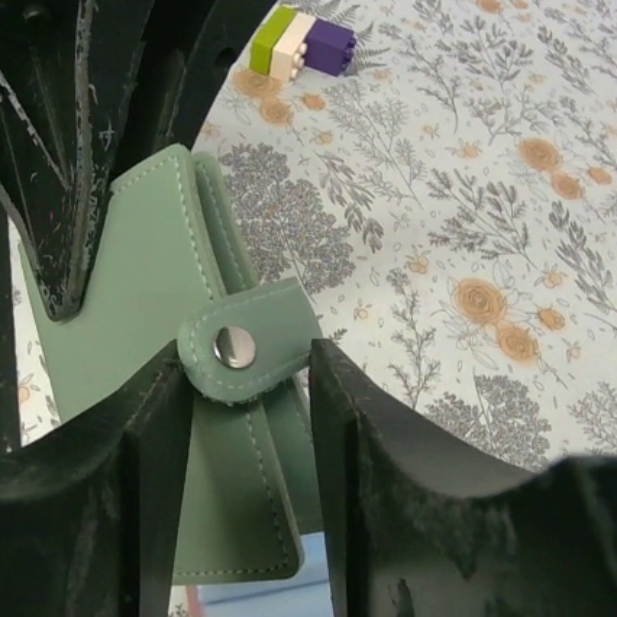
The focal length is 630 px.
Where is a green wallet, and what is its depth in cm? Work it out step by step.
Position in the image: (173, 290)
Opposite edges: (103, 237), (304, 534)
Span in the image = sqrt((304 - 103)^2 + (534 - 237)^2) = 359 px
Real span: about 9.0 cm
Distance from the camera = focal length * real span / span in the image = 630 * 9.0 / 359 = 15.8 cm
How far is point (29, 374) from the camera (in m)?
0.407
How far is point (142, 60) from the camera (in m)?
0.172
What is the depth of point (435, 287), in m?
0.475
